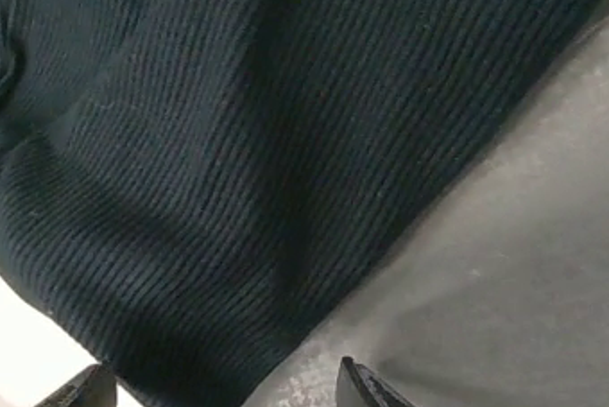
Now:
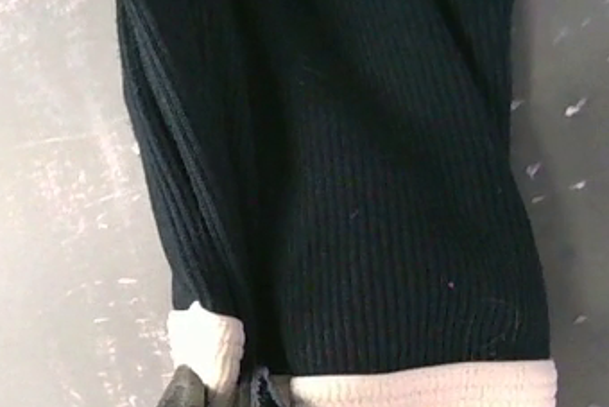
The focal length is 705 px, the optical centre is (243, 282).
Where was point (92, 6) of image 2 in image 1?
hidden
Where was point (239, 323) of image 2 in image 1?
moved
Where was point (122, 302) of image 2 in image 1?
out of view
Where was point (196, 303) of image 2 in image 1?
moved
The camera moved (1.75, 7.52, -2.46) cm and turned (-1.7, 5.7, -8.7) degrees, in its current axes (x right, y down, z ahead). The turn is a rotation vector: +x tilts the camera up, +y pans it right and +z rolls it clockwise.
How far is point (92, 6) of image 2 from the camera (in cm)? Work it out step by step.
Match in image 1: hidden, so can't triangulate
Estimated depth: about 19.7 cm
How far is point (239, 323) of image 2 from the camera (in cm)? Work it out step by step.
Match in image 1: it moved, so can't triangulate
Estimated depth: about 13.1 cm
